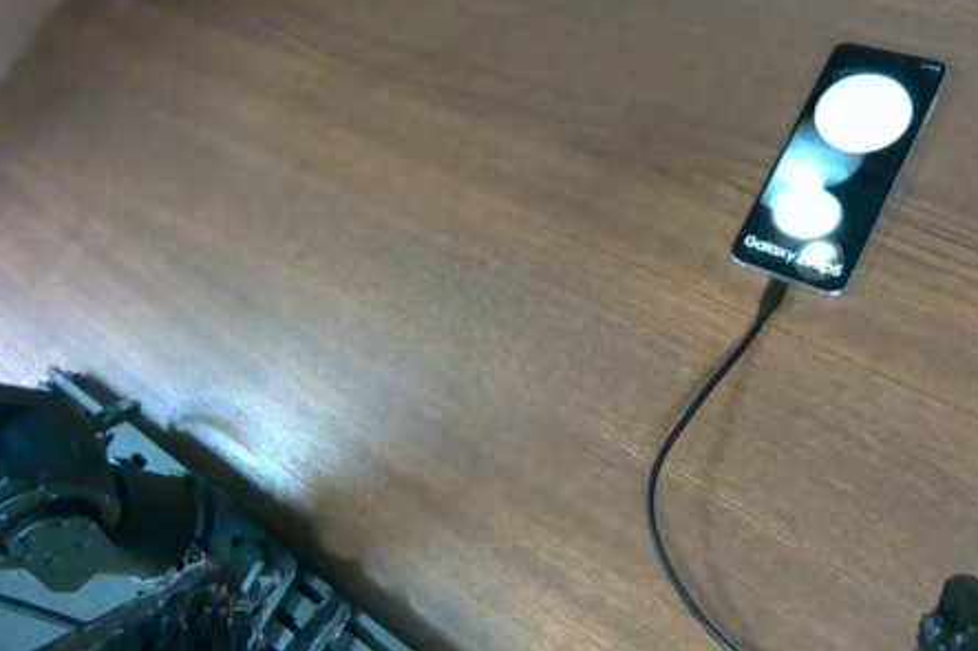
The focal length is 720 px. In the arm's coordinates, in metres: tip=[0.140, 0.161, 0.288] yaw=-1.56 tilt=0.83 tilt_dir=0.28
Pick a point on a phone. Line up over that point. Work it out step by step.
Phone: pixel (817, 204)
Where the gripper would land: (762, 615)
Offset right in the picture ≈ 0.050 m
Offset up in the picture ≈ 0.231 m
Picture right, in the arm's axes = (cos(yaw), sin(yaw)) = (cos(-1.56), sin(-1.56)) = (0.011, -1.000)
Picture up, in the arm's axes = (-sin(yaw), cos(yaw)) = (1.000, 0.011)
Move = offset right · picture right + offset up · picture up = 0.050 · (0.011, -1.000) + 0.231 · (1.000, 0.011) = (0.232, -0.047) m
Target = tip + move = (0.140, 0.161) + (0.232, -0.047) = (0.372, 0.114) m
Length of the move = √(0.232² + (-0.047)²) = 0.237 m
Already lined up (within 0.02 m)? 0.237 ≥ 0.02, so no
